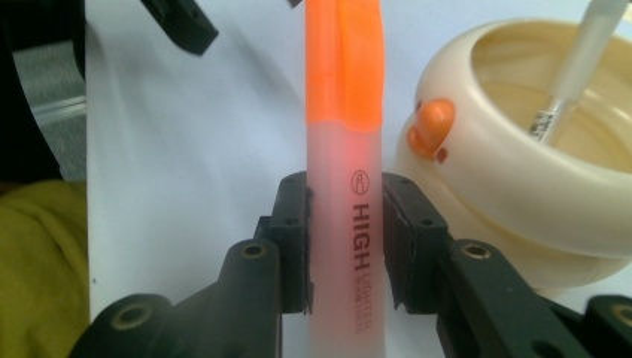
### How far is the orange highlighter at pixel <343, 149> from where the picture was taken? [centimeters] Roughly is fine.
8 centimeters

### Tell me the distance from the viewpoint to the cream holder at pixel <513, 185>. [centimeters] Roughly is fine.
9 centimeters

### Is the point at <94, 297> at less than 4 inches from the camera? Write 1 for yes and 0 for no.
0

